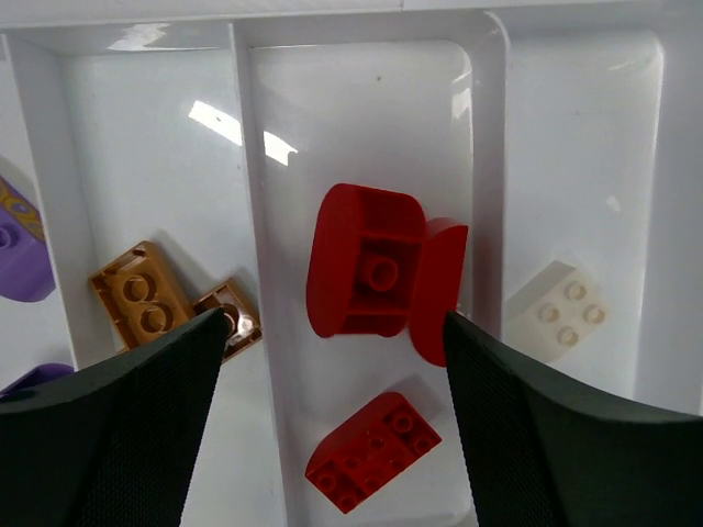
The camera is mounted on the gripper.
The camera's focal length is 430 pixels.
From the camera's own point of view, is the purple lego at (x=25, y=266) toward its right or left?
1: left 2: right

1

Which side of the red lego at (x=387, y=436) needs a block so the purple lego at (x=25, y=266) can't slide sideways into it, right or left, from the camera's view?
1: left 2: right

1

